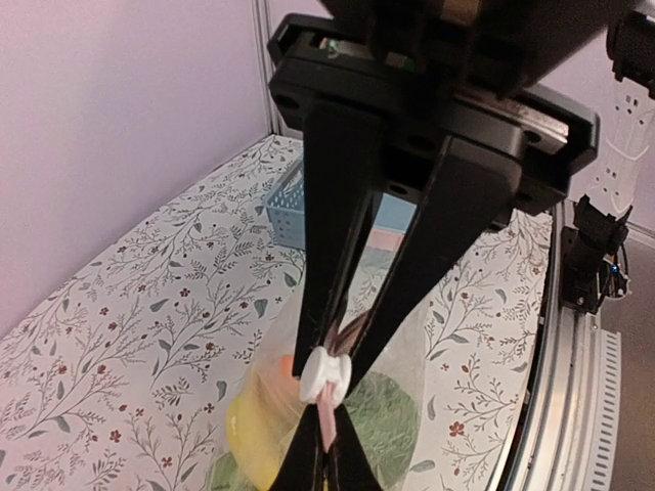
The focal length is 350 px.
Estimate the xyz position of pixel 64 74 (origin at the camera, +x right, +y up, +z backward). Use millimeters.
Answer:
(-419, 270, -412)

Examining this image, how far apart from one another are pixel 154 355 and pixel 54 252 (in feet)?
0.976

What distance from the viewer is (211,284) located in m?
0.506

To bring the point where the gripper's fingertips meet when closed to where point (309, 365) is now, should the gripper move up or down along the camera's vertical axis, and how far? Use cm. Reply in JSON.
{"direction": "up", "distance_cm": 1.7}

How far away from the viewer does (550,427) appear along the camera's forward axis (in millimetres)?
309

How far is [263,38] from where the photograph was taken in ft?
2.485

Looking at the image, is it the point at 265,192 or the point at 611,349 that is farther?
the point at 265,192

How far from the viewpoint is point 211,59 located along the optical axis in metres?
0.669

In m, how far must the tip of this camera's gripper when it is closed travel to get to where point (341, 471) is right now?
0.033

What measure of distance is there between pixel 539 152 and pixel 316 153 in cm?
6.6

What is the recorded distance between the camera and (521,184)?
0.095m

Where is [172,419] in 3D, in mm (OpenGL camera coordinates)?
(-178, -209, -346)

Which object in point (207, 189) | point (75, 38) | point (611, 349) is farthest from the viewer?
point (207, 189)

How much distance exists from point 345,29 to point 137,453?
1.436 feet

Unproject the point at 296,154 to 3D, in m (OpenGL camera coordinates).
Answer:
(-0.065, 0.201, -0.796)

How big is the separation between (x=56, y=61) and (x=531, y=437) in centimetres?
83.5

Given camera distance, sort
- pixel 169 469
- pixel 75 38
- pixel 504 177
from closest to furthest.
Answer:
pixel 504 177 < pixel 169 469 < pixel 75 38

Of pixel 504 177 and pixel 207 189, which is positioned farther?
pixel 207 189

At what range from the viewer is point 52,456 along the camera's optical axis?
0.289 m

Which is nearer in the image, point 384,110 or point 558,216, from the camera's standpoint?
point 384,110

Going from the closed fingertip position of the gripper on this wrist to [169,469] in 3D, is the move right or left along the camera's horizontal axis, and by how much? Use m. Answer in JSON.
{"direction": "left", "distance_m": 0.170}

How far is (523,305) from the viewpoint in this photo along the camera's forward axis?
1.456 ft

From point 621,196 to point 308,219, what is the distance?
0.463 meters

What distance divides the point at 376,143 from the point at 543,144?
1.90 inches

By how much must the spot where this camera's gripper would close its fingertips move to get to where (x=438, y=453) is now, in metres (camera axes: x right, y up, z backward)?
(0.120, -0.173, -0.216)

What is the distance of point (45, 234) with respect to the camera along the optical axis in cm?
47.0

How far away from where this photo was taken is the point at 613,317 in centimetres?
40.5
